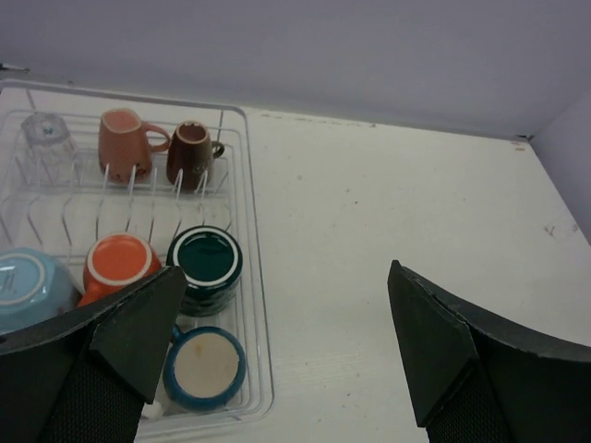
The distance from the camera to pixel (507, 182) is 784 mm.
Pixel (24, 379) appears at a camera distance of 67 mm.
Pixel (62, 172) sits 505 mm from the camera.
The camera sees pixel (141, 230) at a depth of 497 mm.
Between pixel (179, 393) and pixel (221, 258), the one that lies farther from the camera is pixel (221, 258).
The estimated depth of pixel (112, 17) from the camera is 539 mm.
